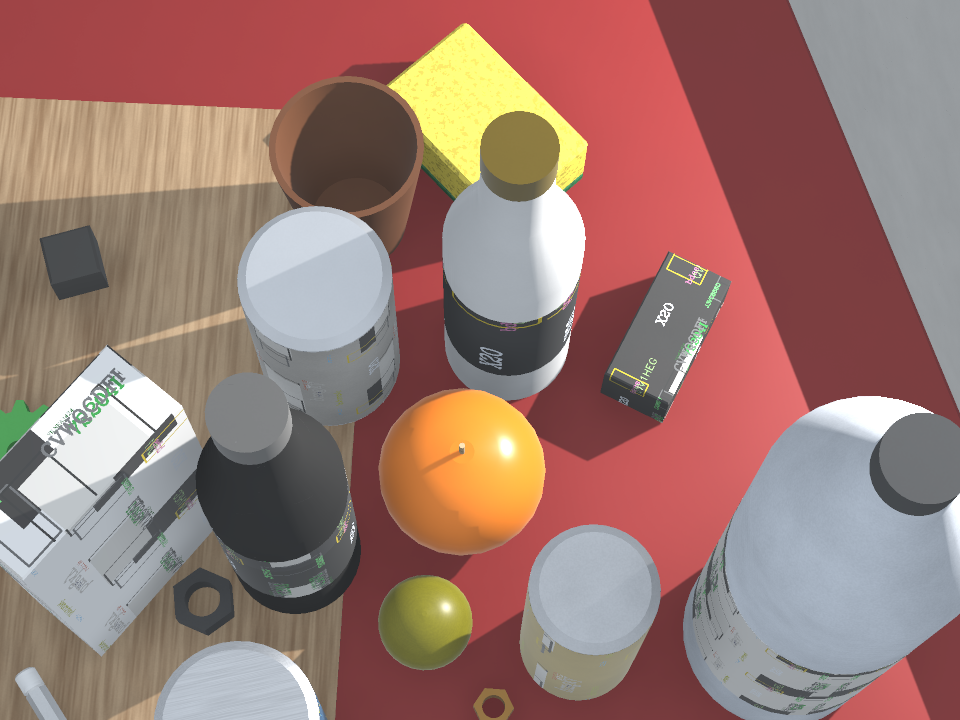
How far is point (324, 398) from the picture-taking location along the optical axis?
2.973ft

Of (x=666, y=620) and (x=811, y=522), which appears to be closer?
(x=811, y=522)

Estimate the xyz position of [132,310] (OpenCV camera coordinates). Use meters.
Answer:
(-0.169, -0.024, 0.971)

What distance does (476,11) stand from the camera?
40.27 inches

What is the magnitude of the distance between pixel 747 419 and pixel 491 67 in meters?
0.210

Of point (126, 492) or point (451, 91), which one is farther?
point (451, 91)

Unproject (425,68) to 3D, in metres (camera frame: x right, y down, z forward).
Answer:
(-0.026, -0.141, 0.968)

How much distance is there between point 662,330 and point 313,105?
0.634ft

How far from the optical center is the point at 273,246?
2.793 feet

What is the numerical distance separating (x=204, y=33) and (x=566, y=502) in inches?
11.99

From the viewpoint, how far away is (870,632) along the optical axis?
2.263 feet

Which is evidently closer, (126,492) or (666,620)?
(126,492)

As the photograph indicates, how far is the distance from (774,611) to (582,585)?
98mm

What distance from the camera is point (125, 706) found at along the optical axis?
0.912 m

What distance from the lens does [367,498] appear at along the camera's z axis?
37.17 inches

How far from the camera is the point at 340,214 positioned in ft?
2.811

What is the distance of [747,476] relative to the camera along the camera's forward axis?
0.949m
